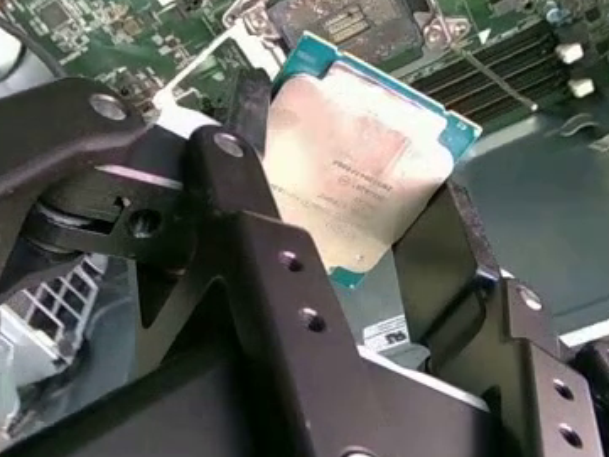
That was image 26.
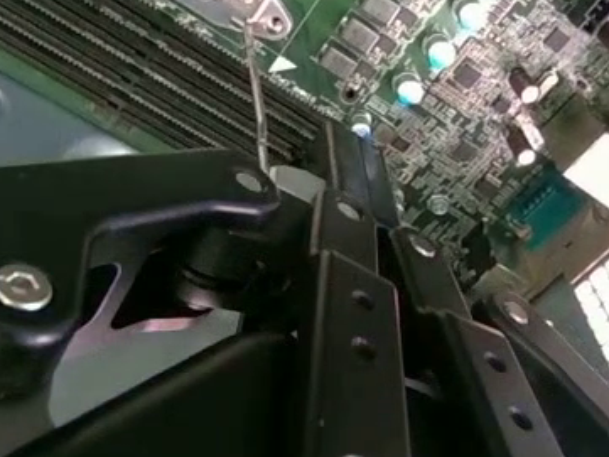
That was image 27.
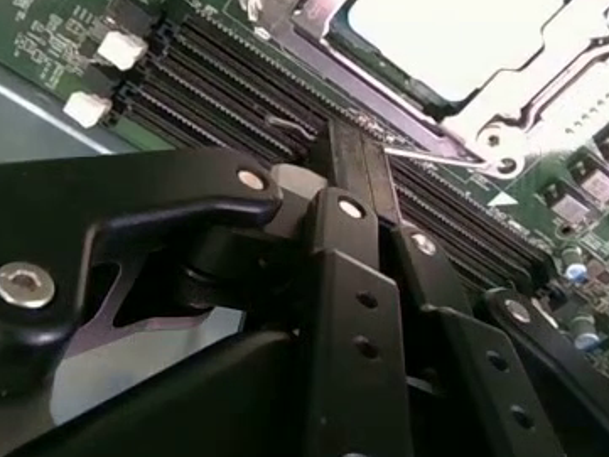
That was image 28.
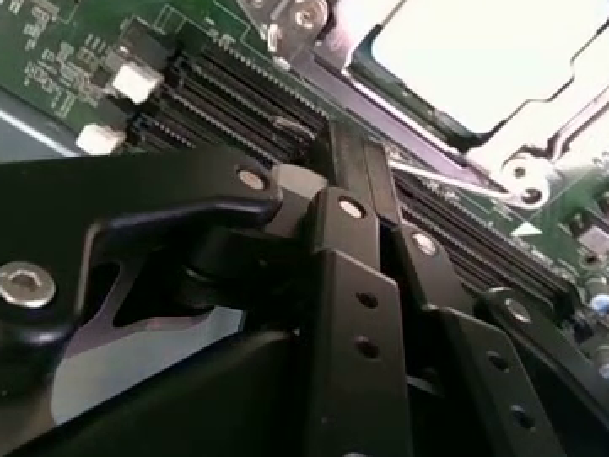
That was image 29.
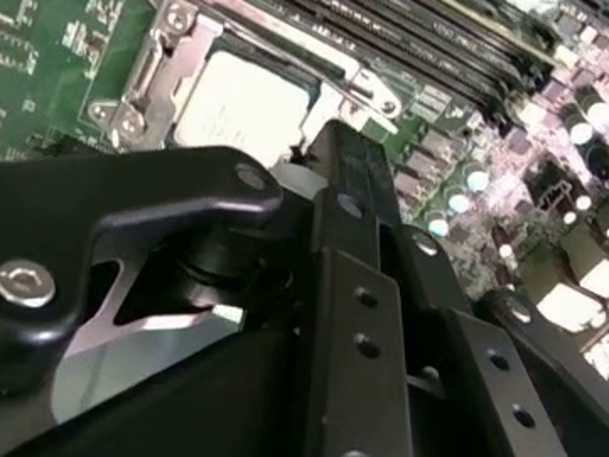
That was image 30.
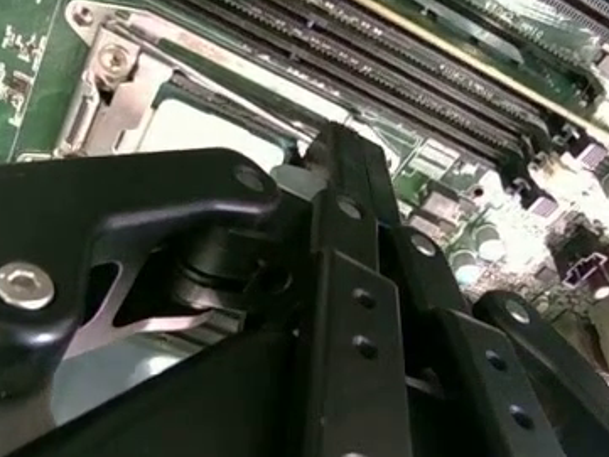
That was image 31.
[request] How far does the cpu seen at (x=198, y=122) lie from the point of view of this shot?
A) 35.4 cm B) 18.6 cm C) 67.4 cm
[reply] B
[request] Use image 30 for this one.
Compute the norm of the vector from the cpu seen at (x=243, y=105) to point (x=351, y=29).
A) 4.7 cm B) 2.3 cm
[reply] A
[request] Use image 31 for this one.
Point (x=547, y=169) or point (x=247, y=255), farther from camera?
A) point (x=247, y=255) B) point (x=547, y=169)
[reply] B
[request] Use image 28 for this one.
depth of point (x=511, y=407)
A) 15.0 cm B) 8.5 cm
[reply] B
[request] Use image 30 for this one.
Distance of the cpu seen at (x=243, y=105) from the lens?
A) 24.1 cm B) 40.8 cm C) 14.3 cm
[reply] A
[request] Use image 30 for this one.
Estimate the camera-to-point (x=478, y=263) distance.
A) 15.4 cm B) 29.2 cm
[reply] B
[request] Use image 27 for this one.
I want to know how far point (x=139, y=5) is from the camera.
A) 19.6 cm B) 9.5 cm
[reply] A
